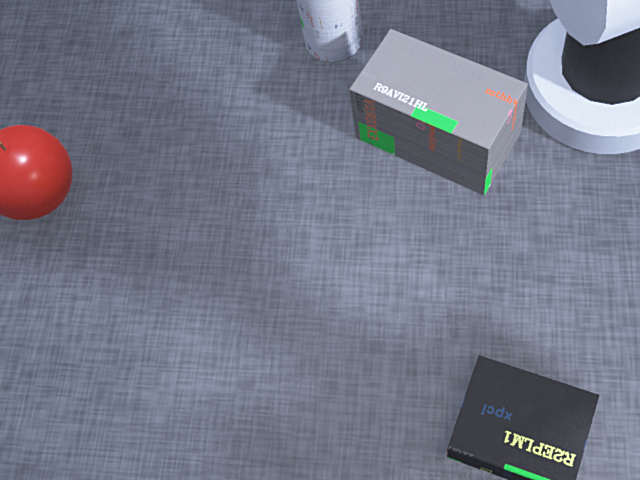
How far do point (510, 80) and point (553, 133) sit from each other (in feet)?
0.248

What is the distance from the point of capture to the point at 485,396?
64.4 cm

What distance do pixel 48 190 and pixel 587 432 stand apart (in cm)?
45.6

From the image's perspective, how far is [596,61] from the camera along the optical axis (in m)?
0.692

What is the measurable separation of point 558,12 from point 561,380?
0.271 m

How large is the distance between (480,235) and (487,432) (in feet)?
0.558

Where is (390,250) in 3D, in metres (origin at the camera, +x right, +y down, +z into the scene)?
(0.057, 0.009, 0.735)

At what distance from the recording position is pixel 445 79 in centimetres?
71.4

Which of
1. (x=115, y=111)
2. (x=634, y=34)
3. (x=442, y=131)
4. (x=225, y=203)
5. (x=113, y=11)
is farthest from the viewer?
(x=113, y=11)

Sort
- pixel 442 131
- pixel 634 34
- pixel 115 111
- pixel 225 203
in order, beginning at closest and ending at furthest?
pixel 634 34 < pixel 442 131 < pixel 225 203 < pixel 115 111

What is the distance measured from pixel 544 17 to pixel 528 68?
0.290ft

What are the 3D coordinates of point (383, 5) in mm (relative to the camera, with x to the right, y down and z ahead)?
(59, -219, 847)

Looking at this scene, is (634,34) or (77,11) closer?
(634,34)

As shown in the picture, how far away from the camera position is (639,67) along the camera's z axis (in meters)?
0.690

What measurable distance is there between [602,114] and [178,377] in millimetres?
396

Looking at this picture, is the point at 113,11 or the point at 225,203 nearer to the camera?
the point at 225,203

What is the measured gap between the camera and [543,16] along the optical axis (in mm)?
821

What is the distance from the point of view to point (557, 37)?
30.16 inches

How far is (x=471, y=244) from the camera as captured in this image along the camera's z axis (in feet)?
2.392

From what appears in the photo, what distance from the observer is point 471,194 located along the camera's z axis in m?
0.749

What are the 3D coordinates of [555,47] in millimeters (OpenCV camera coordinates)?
(198, -162, 762)

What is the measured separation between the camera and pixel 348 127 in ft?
2.597
